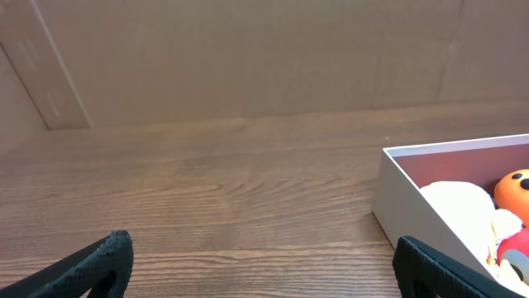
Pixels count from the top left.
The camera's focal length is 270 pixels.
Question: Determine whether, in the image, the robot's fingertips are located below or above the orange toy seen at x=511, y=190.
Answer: below

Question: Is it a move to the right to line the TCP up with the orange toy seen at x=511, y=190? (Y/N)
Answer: Y

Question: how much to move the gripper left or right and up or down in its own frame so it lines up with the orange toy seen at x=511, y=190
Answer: right: 0.259 m / down: 0.090 m

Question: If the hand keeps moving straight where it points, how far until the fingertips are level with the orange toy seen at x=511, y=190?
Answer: 0.163 m

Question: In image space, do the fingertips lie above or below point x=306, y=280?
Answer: above

